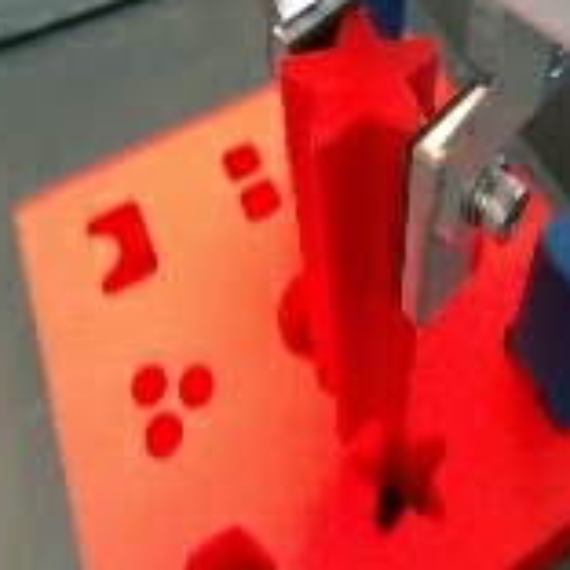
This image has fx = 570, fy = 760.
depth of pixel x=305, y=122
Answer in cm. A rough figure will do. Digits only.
13
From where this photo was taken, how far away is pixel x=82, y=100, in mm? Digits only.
430
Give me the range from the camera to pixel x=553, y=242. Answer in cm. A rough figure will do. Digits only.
19
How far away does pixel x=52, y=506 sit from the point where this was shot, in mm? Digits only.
277
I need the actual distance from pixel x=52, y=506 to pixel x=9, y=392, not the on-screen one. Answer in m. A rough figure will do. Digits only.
0.06
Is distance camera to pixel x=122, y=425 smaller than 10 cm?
No.
